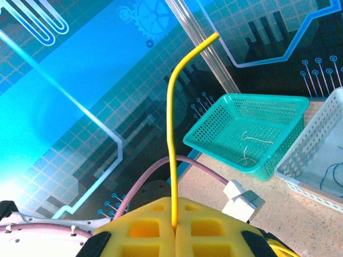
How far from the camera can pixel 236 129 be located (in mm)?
778

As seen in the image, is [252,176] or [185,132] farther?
[185,132]

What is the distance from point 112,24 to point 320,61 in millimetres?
634

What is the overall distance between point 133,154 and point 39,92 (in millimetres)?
357

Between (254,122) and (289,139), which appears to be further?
(254,122)

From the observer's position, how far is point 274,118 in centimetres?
67.4

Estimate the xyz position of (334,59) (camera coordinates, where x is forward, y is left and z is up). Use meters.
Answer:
(0.549, -0.429, 0.189)

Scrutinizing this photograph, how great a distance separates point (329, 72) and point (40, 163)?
88.9cm

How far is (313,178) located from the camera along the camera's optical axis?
487 millimetres

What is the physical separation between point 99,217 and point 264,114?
2.231 feet

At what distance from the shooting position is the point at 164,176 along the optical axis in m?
0.854

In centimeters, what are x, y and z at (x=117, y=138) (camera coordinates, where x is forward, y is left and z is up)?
(74.0, 19.3, -2.7)

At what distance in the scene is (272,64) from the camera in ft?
2.287

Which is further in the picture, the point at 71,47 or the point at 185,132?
the point at 185,132

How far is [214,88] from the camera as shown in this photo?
0.905 m

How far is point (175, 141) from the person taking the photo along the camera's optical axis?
85.2cm

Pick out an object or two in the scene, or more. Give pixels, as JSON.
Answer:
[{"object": "yellow cable", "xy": [171, 134]}]

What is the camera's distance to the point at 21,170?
61.7 centimetres
